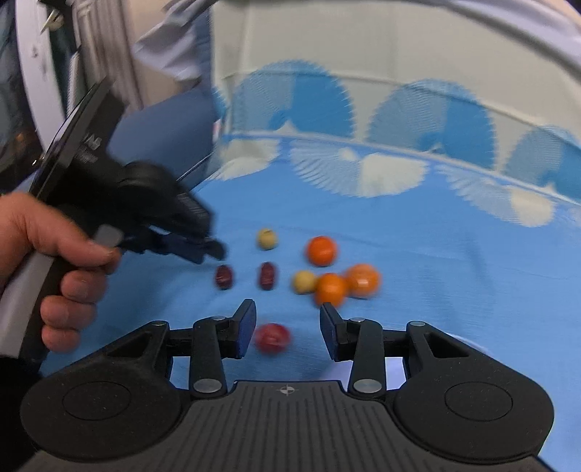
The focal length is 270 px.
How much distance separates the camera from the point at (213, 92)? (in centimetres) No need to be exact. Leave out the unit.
54

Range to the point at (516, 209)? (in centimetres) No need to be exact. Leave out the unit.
35

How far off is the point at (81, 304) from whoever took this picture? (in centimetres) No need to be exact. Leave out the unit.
12

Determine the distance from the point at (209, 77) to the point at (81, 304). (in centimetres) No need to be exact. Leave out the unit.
59

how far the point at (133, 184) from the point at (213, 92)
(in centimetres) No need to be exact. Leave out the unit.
51

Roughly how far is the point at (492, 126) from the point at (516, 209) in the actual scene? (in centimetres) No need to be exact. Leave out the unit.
17

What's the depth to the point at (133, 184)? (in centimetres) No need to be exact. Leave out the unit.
14

